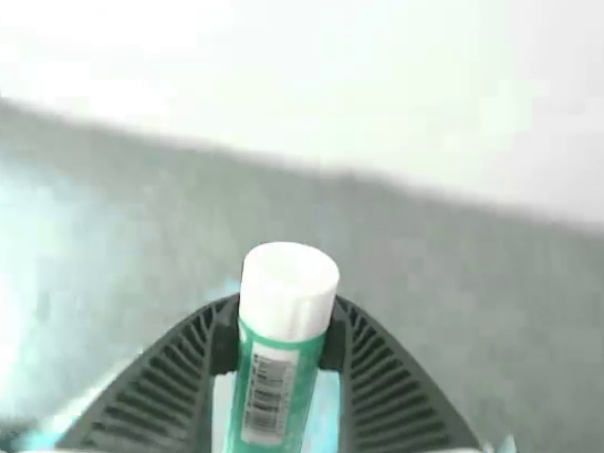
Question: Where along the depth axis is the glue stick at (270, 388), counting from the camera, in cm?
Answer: 11.8 cm

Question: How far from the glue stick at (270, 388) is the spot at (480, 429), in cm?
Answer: 25.7 cm

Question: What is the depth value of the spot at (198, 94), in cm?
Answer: 56.0 cm

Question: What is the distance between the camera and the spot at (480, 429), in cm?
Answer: 32.3 cm

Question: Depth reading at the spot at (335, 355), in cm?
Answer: 11.8 cm

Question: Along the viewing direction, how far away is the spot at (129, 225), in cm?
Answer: 48.3 cm

